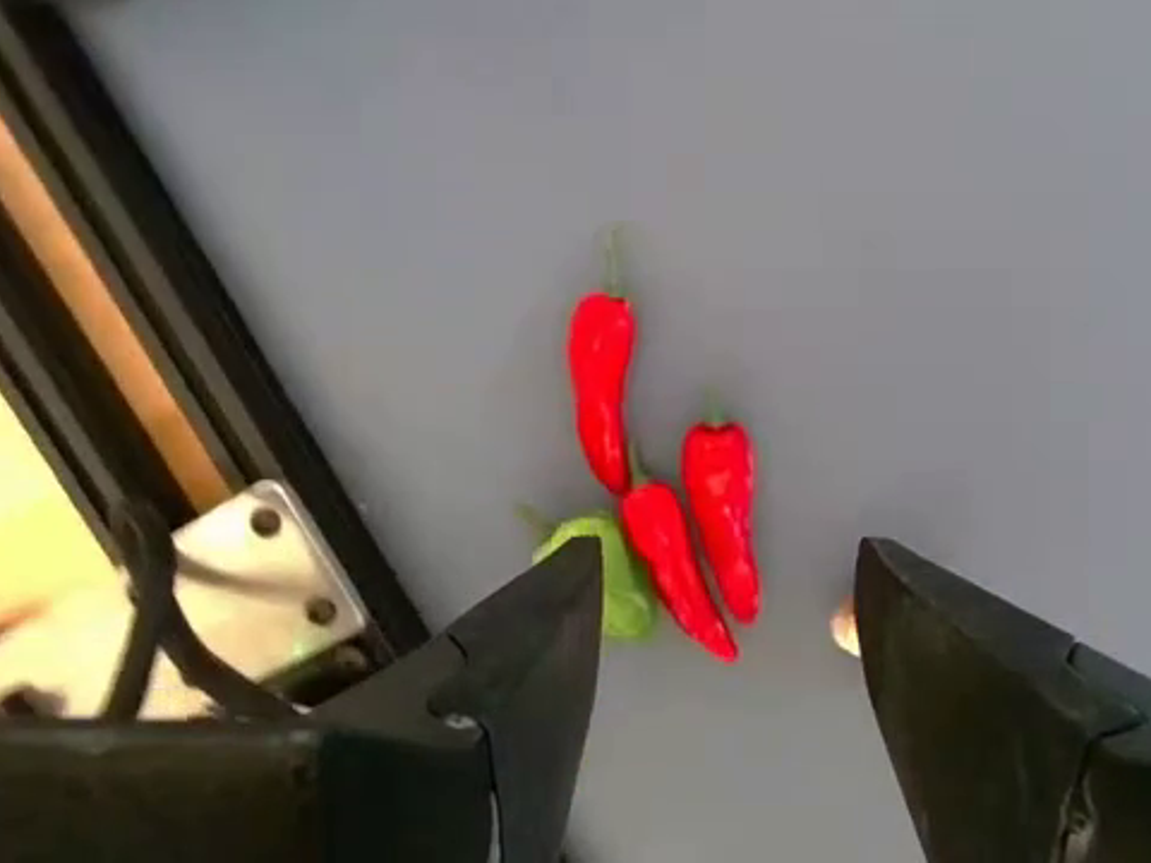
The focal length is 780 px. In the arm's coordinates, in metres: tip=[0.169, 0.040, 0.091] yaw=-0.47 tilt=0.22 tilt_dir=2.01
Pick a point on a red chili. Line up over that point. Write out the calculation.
Red chili: at (715, 447)
Going straight down, the gripper lands at: (743, 426)
Gap right in the image ≈ -0.008 m
Gap up in the image ≈ -0.005 m
Image right, in the arm's axes = (cos(yaw), sin(yaw)) = (cos(-0.47), sin(-0.47)) = (0.892, -0.453)
Image up, in the arm's axes = (-sin(yaw), cos(yaw)) = (0.453, 0.892)
Move = gap right · image right + gap up · image up = -0.008 · (0.892, -0.453) + (-0.005) · (0.453, 0.892) = (-0.009, -0.001) m
New position = tip + move = (0.169, 0.040) + (-0.009, -0.001) = (0.160, 0.039) m
Length of the move = √((-0.009)² + (-0.001)²) = 0.009 m
Already lined up (within 0.02 m)? 0.009 < 0.02, so yes
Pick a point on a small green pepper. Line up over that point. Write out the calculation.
Small green pepper: at (624, 583)
Going straight down, the gripper lands at: (743, 426)
Gap right in the image ≈ -0.032 m
Gap up in the image ≈ -0.047 m
Image right, in the arm's axes = (cos(yaw), sin(yaw)) = (cos(-0.47), sin(-0.47)) = (0.892, -0.453)
Image up, in the arm's axes = (-sin(yaw), cos(yaw)) = (0.453, 0.892)
Move = gap right · image right + gap up · image up = -0.032 · (0.892, -0.453) + (-0.047) · (0.453, 0.892) = (-0.050, -0.027) m
New position = tip + move = (0.169, 0.040) + (-0.050, -0.027) = (0.119, 0.013) m
Length of the move = √((-0.050)² + (-0.027)²) = 0.057 m
Already lined up (within 0.02 m)? 0.057 ≥ 0.02, so no
